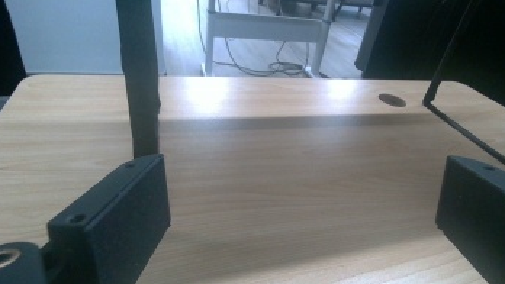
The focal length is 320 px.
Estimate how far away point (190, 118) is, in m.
0.350
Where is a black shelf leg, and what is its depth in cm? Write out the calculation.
Pixel: (140, 68)
Edges: (122, 67), (156, 64)
Span in pixels = √((156 − 122)² + (67 − 64)²) = 34 px
True span ≈ 1.6 cm
Distance from the camera = focal length × true span / span in pixels = 320 × 1.6 / 34 = 15.1 cm
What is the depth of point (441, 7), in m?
1.304
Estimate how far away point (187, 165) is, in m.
0.281
